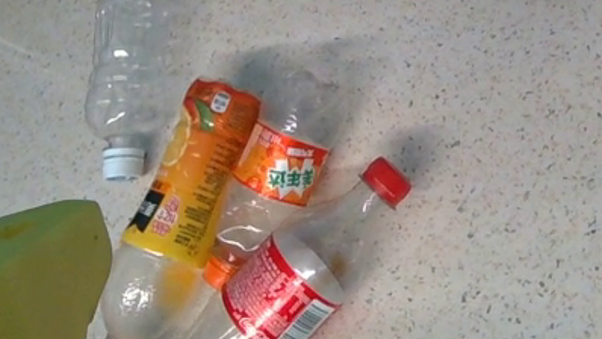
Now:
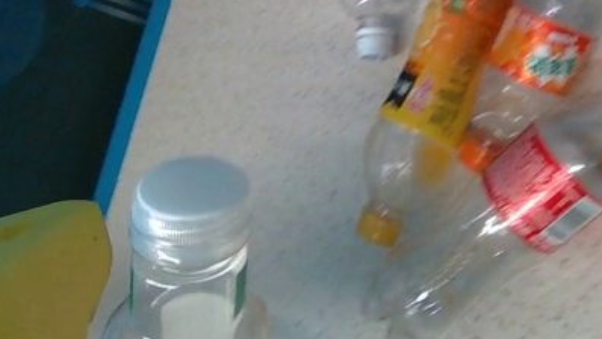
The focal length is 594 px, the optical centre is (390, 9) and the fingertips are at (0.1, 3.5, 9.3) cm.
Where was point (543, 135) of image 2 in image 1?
[278, 245]
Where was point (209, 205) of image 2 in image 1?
out of view
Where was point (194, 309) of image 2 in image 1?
out of view
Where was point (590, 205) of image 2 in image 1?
[321, 307]
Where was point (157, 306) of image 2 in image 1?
out of view
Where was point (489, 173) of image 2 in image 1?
[228, 288]
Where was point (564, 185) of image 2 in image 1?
[296, 290]
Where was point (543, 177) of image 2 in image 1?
[277, 285]
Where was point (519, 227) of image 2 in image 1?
[256, 338]
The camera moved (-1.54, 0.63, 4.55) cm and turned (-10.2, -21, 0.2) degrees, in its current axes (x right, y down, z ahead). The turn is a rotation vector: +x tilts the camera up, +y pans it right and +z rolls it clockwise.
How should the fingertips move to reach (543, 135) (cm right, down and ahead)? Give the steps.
Same point in image 1: (278, 245)
Lens distortion: small
Corrected for the turn = (278, 245) rotated by (10.2, 21, -0.2) degrees = (499, 128)
Shift in x = 499 - 543 = -44 px
Pixels from centre = 499 - 390 = 109 px
Depth = (focal length * move right - pixels from centre * move ahead) / shift = (594 * (-1.54) - 109 * 4.55) / (-44) = (-914.76 - 495.95) / (-44) = -1410.71 / (-44) = 32.1 cm
Right of the camera = (x - centre x) * depth / focal length = (543 - 390) * 32.1 / 594 = 8.3 cm
Down from the camera = (y - centre y) * depth / focal length = (135 - 9) * 32.1 / 594 = 6.8 cm
From the fingertips = (right, down, depth) - fingertips = (8.3, 6.8, 32.1) - (0.1, 3.5, 9.3) = (8.2, 3.3, 22.8) cm
If I closed now, would that point be between the fingertips? no
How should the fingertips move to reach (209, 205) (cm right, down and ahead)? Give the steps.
Same point in image 1: out of view, so can't triangulate
Estimated depth: about 19.1 cm
Right of the camera = (x - centre x) * depth / focal length = (209 - 390) * 19.1 / 594 = -5.8 cm
Down from the camera = (y - centre y) * depth / focal length = (205 - 9) * 19.1 / 594 = 6.3 cm
From the fingertips = (right, down, depth) - fingertips = (-5.8, 6.3, 19.1) - (0.1, 3.5, 9.3) = (-5.9, 2.8, 9.8) cm
If I closed now, would that point be between the fingertips? no
